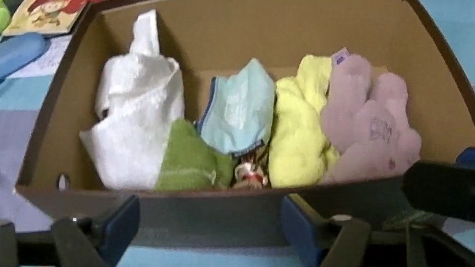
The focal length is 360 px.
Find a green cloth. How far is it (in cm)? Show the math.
Location: (188, 160)
Endpoints: (164, 153), (233, 172)
Size in the image = √((233 − 164)² + (172 − 153)²) = 72 px
Actual size ≈ 5.9 cm
Distance = focal length × actual size / size in the image = 360 × 5.9 / 72 = 29.5 cm
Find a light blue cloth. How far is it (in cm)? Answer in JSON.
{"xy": [241, 108], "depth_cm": 31.3}
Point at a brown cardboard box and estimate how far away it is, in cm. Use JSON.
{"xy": [54, 103], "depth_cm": 26.7}
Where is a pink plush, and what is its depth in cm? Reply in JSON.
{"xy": [371, 127], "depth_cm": 27.4}
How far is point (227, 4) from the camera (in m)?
0.344
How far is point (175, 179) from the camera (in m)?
0.281
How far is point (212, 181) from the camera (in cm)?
28.1
